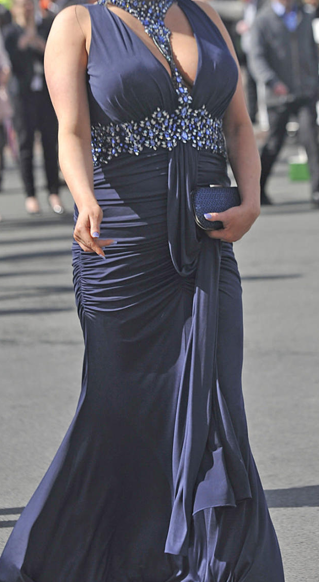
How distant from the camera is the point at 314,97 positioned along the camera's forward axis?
11.7 m

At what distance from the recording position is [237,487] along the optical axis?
11.1 ft

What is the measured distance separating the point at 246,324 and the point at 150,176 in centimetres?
425

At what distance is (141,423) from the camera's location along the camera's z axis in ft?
11.7

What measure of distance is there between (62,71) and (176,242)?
52 cm

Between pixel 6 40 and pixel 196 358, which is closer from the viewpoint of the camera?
pixel 196 358

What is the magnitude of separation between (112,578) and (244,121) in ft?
4.13

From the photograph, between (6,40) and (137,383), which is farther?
(6,40)

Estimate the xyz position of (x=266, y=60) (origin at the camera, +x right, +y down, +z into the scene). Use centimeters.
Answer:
(91, -198, 1177)

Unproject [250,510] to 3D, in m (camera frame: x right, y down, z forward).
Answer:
(0.23, 0.54, 3.42)

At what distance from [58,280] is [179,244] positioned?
19.8 ft

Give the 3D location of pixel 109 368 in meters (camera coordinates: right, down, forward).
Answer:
(-0.13, 0.20, 3.56)

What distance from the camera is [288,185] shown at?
13861 mm

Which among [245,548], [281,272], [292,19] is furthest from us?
[292,19]

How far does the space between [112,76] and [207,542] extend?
1.19 m

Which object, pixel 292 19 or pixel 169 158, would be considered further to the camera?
pixel 292 19

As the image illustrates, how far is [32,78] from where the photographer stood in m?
12.2

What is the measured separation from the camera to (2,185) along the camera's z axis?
15.5 metres

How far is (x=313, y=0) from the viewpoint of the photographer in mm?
19555

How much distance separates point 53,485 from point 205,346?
0.55 m

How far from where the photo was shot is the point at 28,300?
8744 millimetres

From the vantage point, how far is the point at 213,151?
11.7 feet

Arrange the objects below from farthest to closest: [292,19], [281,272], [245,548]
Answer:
[292,19] → [281,272] → [245,548]
